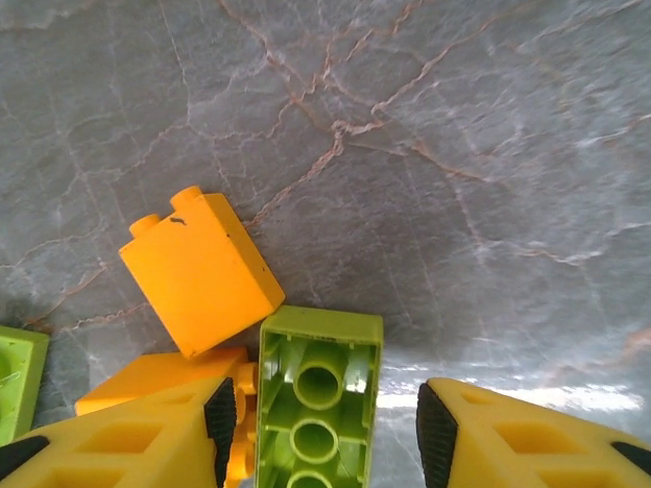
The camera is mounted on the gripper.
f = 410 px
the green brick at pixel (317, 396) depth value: 11.0 centimetres.
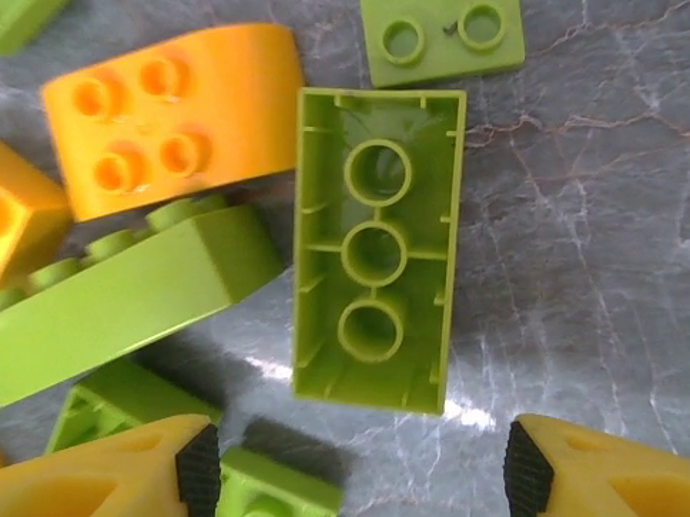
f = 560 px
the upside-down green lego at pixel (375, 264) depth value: 11.6 centimetres.
